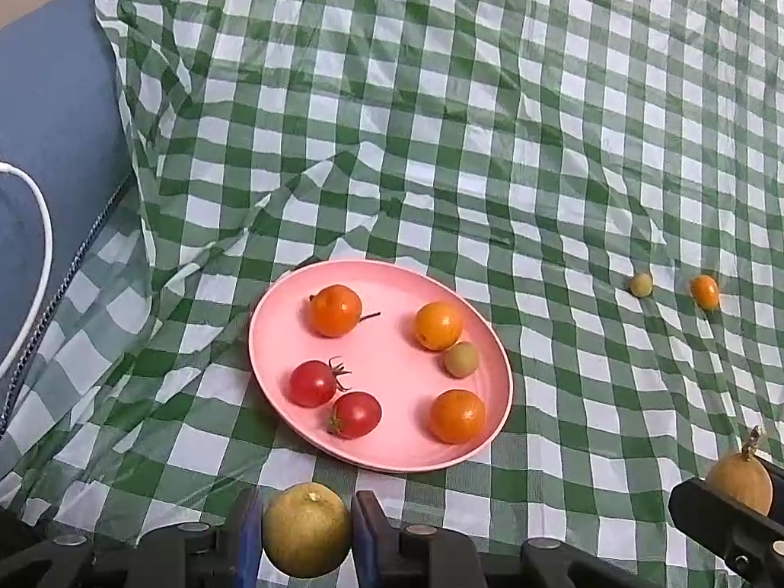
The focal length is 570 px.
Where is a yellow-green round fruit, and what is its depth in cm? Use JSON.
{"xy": [305, 525], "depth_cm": 12.4}
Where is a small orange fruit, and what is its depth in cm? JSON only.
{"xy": [706, 295], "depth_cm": 54.9}
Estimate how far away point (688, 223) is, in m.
0.591
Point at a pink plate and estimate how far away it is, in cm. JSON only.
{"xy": [385, 363], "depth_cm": 43.5}
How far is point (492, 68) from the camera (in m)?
0.590
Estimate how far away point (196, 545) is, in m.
0.100
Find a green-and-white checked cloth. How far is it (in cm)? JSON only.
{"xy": [516, 81], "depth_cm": 59.2}
